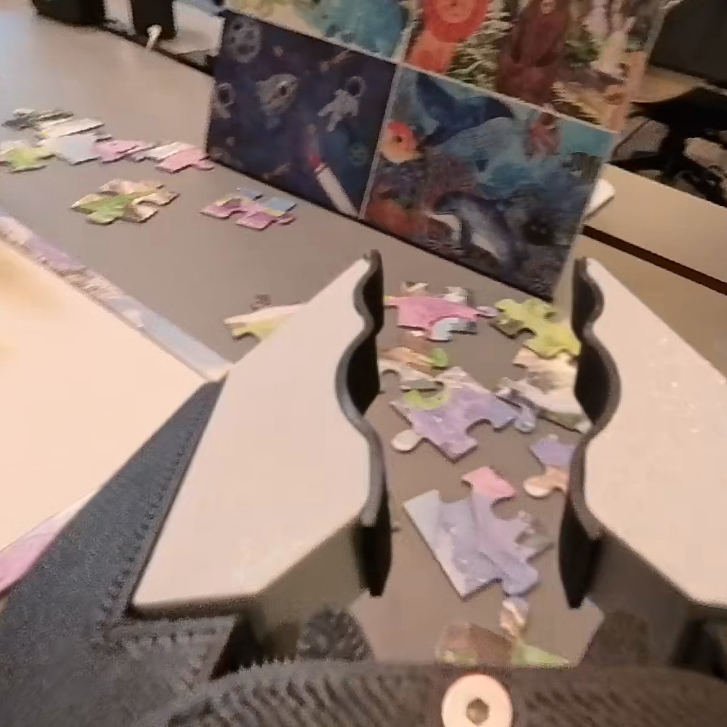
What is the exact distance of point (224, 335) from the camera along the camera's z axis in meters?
0.323

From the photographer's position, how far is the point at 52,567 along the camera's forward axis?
3.00 inches

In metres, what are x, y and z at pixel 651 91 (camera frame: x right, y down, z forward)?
(0.183, -0.173, 0.323)

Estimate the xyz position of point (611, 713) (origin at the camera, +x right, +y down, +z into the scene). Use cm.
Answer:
(2.2, 3.0, 4.9)

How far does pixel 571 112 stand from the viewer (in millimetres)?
319

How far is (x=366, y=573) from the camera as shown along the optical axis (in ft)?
0.255

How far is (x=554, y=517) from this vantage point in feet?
0.796

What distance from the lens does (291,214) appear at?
424mm

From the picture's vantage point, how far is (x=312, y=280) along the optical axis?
364 mm

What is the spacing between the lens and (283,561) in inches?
2.82

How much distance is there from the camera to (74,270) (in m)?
0.358

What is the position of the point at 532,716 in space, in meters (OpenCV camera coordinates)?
(0.015, 0.030, 0.051)
